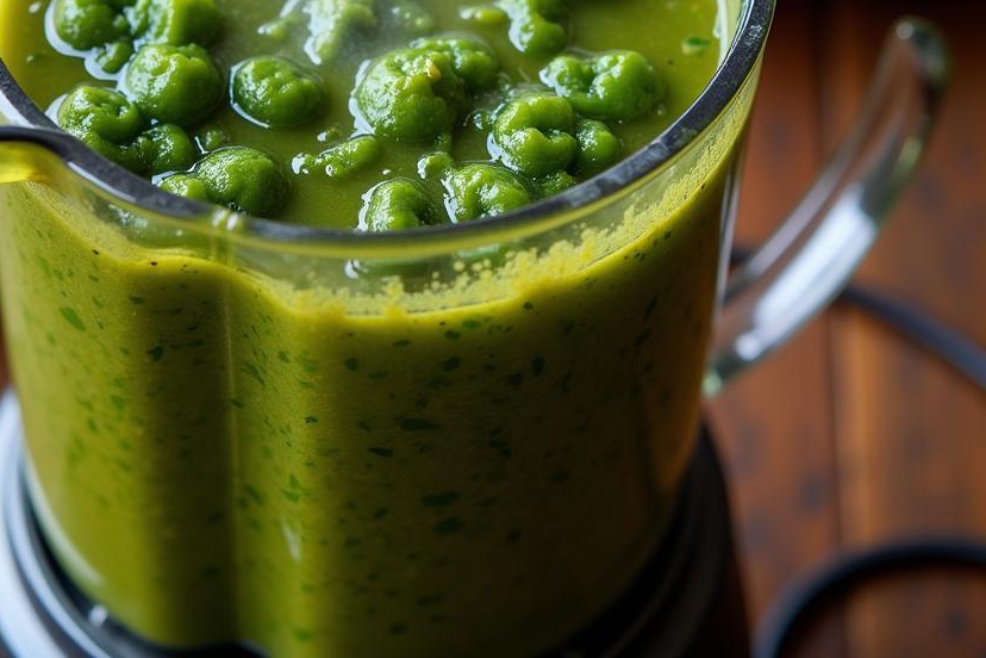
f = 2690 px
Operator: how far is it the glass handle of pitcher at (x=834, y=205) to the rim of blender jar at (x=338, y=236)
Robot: About 7.4 inches.
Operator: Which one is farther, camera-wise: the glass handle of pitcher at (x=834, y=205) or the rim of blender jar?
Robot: The glass handle of pitcher.
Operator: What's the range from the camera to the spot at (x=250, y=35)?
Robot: About 16.9 inches.
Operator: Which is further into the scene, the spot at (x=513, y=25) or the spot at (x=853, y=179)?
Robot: The spot at (x=853, y=179).
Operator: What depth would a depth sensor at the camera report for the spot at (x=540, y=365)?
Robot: About 15.7 inches.
